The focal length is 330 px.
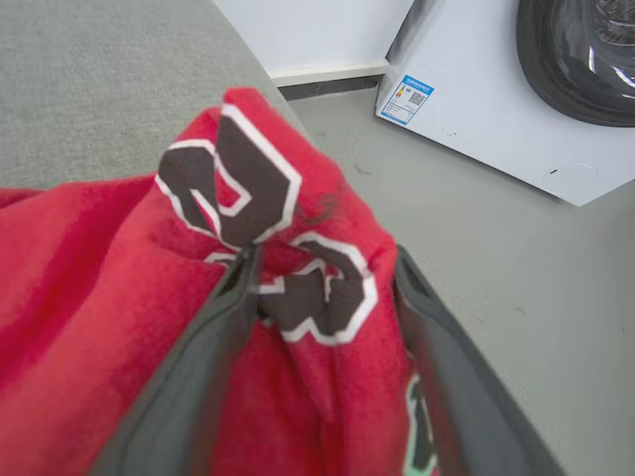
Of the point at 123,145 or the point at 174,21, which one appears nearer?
the point at 123,145

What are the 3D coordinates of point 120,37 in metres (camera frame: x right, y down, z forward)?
(-0.111, -0.114, 0.176)

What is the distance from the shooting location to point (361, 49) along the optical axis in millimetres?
656

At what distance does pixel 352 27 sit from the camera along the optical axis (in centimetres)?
61.4

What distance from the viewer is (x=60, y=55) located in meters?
0.154

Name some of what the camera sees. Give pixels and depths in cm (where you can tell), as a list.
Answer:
- white washing machine [491, 99]: 59.5 cm
- garment [29, 298]
- grey floor [557, 298]

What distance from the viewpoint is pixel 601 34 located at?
0.445 m

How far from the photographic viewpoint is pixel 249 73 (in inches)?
8.01

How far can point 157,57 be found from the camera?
0.584 feet

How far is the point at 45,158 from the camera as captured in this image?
127 millimetres

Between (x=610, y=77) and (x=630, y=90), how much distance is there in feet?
0.141

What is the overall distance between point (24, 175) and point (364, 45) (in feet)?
2.225

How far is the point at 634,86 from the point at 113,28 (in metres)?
0.683

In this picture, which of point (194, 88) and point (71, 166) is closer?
point (71, 166)

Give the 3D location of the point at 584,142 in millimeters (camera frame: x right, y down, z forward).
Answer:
(530, -190, 621)

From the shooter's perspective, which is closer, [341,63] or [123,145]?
[123,145]

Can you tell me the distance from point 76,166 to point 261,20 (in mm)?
515

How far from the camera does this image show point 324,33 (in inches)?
23.51
